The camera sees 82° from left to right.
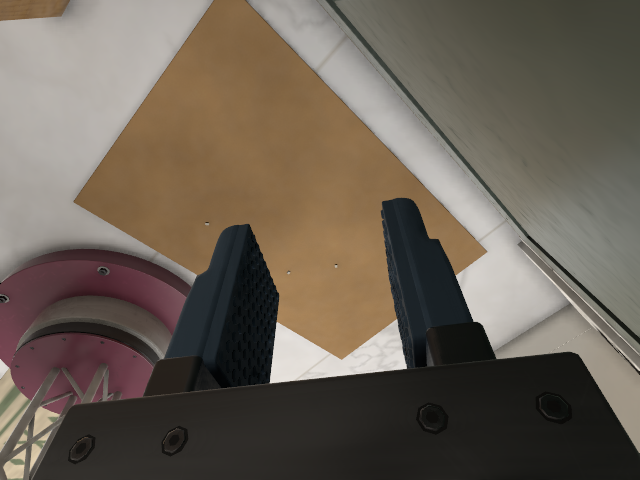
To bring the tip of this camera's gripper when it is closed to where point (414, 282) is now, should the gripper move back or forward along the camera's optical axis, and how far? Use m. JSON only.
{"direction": "back", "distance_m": 0.044}

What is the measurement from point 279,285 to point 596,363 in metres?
0.886

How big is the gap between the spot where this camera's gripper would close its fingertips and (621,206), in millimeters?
164

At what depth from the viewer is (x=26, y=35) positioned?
63.1cm

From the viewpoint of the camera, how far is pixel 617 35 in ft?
0.310

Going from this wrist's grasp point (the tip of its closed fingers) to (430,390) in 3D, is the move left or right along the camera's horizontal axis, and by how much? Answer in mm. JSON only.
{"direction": "right", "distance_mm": 16}

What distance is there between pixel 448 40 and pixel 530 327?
1204 millimetres

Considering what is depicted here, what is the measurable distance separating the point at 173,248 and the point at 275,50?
0.503 metres

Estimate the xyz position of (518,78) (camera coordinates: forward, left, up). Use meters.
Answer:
(0.171, -0.093, 0.076)

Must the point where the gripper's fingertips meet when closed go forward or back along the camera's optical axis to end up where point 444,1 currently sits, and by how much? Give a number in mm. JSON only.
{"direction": "forward", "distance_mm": 44}

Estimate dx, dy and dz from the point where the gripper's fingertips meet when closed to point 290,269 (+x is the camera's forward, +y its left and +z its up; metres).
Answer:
(0.821, 0.078, -0.072)

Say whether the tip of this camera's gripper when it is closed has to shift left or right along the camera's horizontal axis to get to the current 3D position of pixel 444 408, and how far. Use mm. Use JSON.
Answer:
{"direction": "right", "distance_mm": 18}

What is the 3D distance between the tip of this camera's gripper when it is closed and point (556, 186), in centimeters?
22.3

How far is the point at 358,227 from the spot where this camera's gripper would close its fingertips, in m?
0.777

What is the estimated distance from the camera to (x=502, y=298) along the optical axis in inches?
43.10

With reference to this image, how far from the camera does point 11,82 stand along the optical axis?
2.188ft

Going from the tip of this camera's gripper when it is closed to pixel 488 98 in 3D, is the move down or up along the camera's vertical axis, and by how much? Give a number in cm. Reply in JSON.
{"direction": "up", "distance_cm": 9.7}

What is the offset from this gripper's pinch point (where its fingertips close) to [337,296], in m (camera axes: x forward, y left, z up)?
(0.888, -0.047, -0.152)

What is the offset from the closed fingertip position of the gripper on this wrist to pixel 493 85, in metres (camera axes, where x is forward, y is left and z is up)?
(0.079, -0.098, 0.094)

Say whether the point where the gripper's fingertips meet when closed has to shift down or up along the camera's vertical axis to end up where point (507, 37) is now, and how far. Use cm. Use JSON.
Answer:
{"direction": "up", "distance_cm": 8.7}
